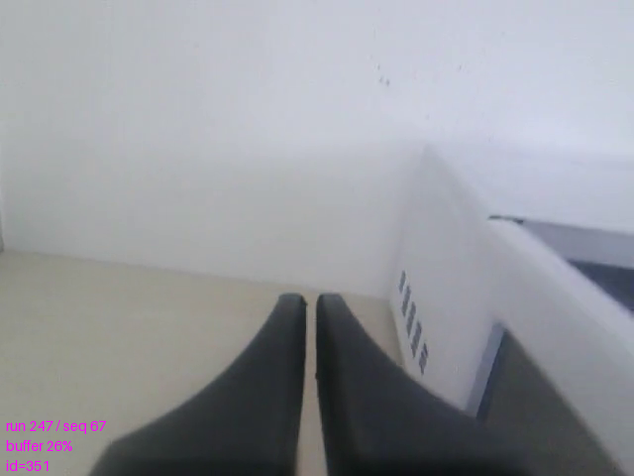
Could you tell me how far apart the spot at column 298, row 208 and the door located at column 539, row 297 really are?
41.4 centimeters.
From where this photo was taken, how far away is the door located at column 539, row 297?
32.2 centimeters.
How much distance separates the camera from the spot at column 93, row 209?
70.4 centimeters.
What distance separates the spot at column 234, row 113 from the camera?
64.5 centimeters.
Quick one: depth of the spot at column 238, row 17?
60.0 centimeters.
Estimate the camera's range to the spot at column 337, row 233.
70.7 centimeters.
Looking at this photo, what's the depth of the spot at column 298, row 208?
69.4 centimeters.
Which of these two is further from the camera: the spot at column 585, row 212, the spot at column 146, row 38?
The spot at column 146, row 38.
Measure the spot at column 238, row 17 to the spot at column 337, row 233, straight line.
31.5 centimeters.
